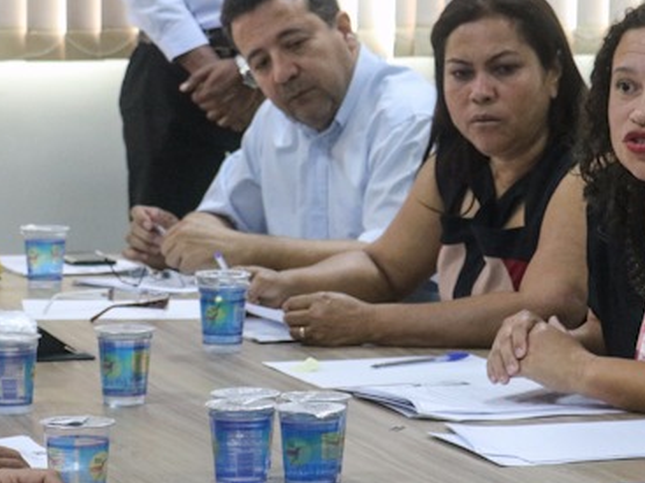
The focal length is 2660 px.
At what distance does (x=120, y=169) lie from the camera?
870 centimetres

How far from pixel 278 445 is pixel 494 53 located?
70.3 inches

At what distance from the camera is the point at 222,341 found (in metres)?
4.36

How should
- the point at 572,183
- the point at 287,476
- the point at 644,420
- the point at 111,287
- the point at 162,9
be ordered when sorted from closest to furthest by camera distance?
1. the point at 287,476
2. the point at 644,420
3. the point at 572,183
4. the point at 111,287
5. the point at 162,9

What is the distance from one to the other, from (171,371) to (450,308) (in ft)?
2.08

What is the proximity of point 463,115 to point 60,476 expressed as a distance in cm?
229

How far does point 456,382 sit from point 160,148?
388 cm

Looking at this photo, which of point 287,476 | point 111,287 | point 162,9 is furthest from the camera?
point 162,9

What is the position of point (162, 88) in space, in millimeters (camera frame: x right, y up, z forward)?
(-464, 444, 7723)

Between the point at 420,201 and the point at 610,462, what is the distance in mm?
2272

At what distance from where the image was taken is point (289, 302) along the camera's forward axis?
4.54 metres

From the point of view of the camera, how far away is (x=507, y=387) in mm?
3913

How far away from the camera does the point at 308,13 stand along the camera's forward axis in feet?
20.3

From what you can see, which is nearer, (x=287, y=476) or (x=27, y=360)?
(x=287, y=476)

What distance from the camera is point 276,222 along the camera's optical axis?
6.57 meters

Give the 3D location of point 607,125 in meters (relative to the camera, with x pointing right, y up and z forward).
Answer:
(0.45, 0.18, 4.22)

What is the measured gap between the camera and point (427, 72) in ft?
29.2

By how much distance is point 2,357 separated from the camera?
3.57m

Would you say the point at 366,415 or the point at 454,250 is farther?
the point at 454,250

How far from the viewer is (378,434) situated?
3412 mm

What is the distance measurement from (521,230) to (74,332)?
855 millimetres

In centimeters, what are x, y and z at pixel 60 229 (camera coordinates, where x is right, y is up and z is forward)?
(-57, 3, 575)
